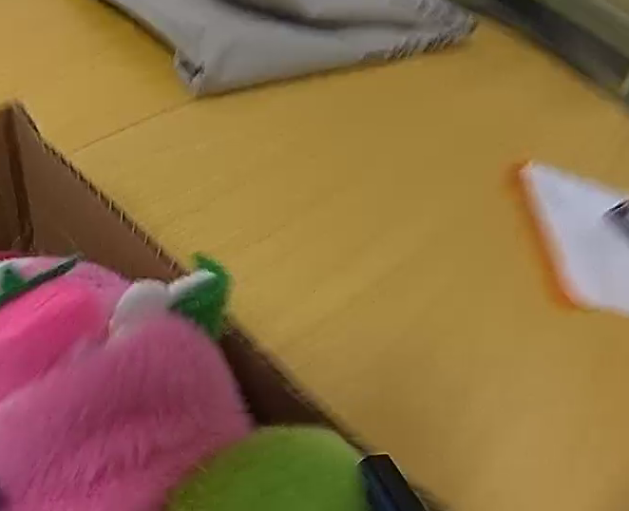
1. What depth would a depth sensor at the camera report for the surface at (366, 383)?
(a) 28.8 cm (b) 13.3 cm
a
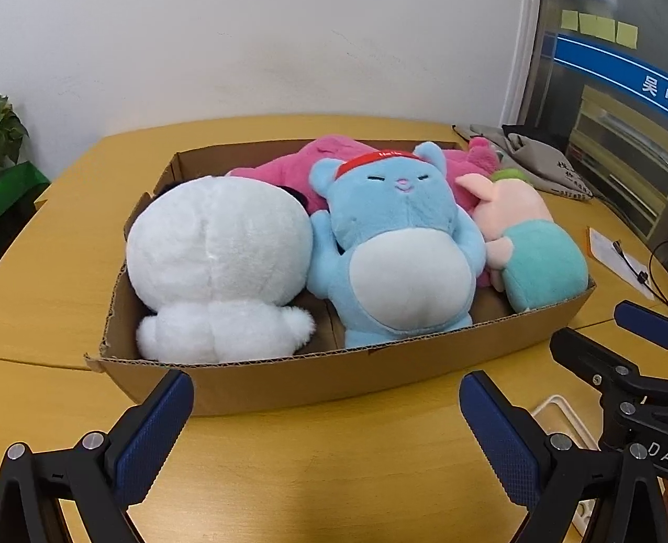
2. What depth would a depth sensor at the camera report for the surface at (346, 406)?
(a) 25.0 cm (b) 39.8 cm
a
